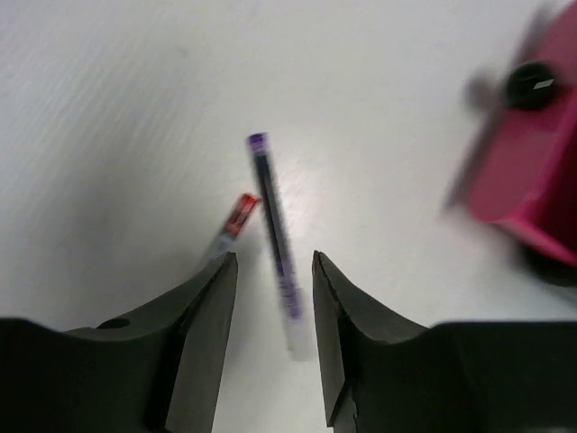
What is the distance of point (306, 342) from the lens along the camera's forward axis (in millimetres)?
221

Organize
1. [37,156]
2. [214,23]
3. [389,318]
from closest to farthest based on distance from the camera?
[389,318], [37,156], [214,23]

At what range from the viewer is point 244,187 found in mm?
208

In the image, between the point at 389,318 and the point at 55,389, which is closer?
the point at 55,389

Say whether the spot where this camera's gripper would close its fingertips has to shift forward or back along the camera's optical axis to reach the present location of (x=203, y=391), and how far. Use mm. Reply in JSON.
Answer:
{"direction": "back", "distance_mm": 55}

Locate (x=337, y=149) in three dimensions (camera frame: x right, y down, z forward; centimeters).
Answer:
(3.1, -4.6, 22.2)

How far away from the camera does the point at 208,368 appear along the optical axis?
10.0 centimetres

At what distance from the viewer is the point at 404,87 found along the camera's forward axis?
23.3 centimetres

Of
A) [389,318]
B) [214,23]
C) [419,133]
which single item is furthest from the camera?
[419,133]

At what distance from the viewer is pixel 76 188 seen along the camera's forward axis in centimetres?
18.6

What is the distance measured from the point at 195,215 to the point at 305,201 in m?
0.066

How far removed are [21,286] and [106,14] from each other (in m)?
0.150

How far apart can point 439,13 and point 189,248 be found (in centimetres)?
22.7

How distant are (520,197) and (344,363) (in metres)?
0.185

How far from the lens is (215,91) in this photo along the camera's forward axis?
0.203 meters

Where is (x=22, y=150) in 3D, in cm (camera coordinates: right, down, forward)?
(-13.7, -3.7, 17.9)

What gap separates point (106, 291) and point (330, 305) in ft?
0.487

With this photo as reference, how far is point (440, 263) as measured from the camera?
0.802 ft

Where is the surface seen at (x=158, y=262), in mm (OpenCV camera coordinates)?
(-73, 23, 198)

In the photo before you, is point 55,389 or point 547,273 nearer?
point 55,389

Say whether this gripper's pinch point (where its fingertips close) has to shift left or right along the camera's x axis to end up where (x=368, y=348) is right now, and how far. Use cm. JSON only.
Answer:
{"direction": "right", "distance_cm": 1.8}

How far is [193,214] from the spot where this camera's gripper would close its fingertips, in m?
0.074

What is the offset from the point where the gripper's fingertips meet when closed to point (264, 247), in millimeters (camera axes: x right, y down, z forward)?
(-8, -1, 63)

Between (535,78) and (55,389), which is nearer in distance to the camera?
(55,389)

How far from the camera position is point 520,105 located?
220 millimetres

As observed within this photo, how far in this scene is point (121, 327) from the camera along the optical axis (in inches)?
2.81

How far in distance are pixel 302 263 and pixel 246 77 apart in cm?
11.6
